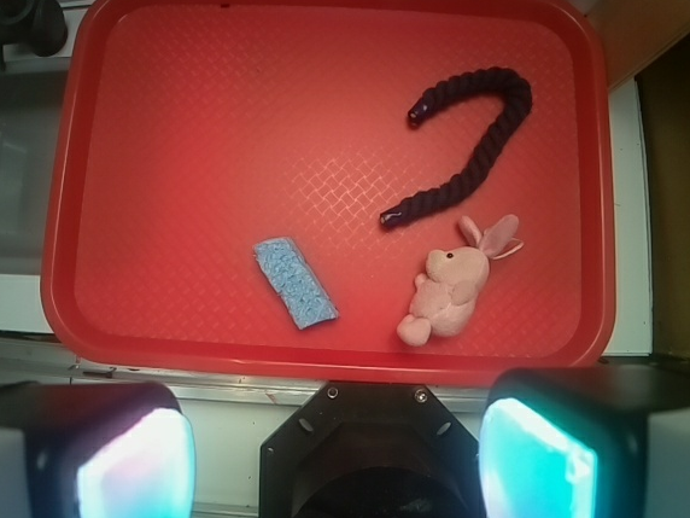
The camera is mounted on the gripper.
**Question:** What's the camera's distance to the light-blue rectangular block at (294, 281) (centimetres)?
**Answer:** 26.8 cm.

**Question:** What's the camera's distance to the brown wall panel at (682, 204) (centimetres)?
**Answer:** 26.9 cm.

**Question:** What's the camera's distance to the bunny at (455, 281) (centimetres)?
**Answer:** 25.8 cm.

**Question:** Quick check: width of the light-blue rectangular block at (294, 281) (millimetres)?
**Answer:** 27 mm.

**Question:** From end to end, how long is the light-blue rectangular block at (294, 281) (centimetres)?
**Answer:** 6.6 cm.

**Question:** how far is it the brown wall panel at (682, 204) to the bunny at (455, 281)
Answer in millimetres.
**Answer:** 186 mm.

